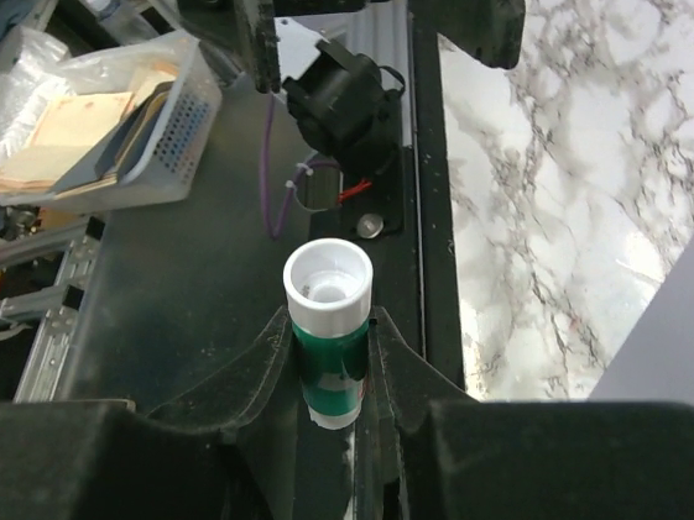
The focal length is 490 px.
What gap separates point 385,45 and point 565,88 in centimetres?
25.8

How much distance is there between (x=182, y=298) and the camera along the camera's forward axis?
1.980 feet

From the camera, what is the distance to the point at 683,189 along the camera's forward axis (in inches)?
15.07

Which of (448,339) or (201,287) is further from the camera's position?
(201,287)

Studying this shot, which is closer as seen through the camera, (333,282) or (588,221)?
(333,282)

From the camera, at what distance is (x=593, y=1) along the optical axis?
0.51 metres

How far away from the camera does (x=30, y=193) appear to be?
0.67 meters

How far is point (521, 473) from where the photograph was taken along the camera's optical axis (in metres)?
0.03

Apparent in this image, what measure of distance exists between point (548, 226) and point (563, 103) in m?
0.14

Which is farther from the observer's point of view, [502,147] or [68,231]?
[68,231]

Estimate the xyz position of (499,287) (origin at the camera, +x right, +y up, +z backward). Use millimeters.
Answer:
(133, -24, -422)

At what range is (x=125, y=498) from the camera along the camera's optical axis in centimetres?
4.4

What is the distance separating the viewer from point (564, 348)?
37.5 centimetres

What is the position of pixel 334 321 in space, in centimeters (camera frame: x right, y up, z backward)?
(-0.3, -1.4, -10.7)

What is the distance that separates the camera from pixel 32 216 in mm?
1871

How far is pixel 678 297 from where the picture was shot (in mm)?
352

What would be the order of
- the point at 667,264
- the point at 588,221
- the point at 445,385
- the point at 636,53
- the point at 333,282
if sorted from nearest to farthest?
the point at 445,385
the point at 333,282
the point at 667,264
the point at 588,221
the point at 636,53

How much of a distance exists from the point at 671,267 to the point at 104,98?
2.651 ft

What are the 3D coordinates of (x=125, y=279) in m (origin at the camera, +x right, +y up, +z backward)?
(-0.307, -0.027, -0.675)

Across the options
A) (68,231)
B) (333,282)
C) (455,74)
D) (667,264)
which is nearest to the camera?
(333,282)

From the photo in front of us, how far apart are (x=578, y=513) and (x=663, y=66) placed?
531mm

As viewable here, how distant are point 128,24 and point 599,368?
0.81 meters

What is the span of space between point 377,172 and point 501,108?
146 mm
